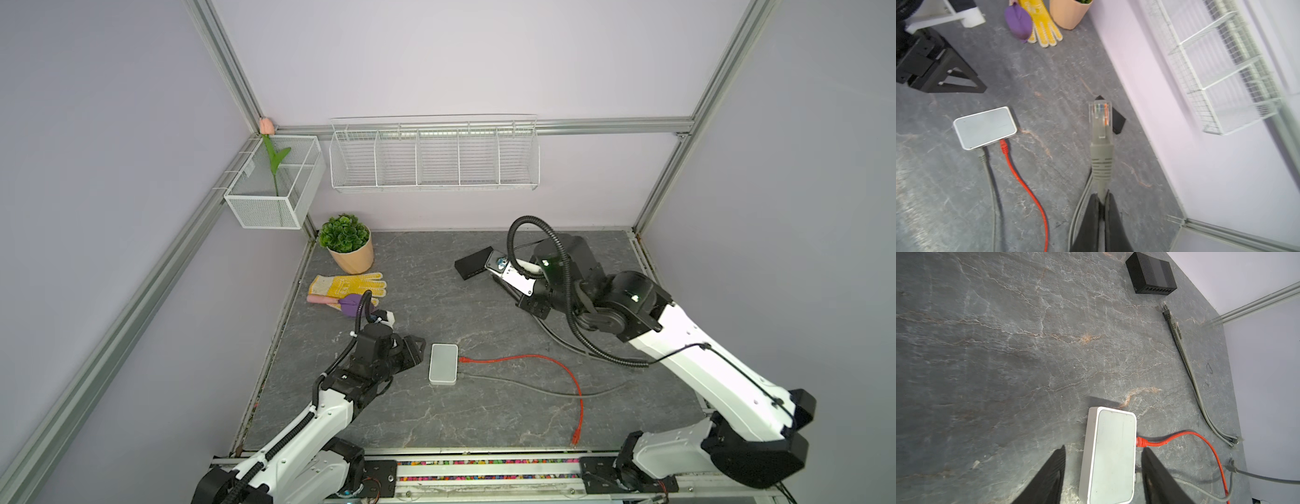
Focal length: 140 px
Depth estimate for point (x=1011, y=211), please. Tell me briefly.

0.328 metres, roughly.

In this photo, does point (x=1130, y=36) lie less than 1 metre from the point the shot was taken from? Answer yes or no.

yes

Give the depth of the black switch located at (x=1118, y=122) relative to the camera. Answer in a sentence.

It's roughly 0.535 metres from the lens.

Quick check: how far is point (x=1051, y=200) from the black switch located at (x=1118, y=122)? Answer in a sentence.

My estimate is 0.320 metres.

Would you say point (x=1051, y=200) or point (x=984, y=162) is farther from the camera? Tell me briefly.

Point (x=1051, y=200), by depth.

Estimate how far from the lens point (x=1206, y=168) is. Tell me briefly.

0.534 metres or so.

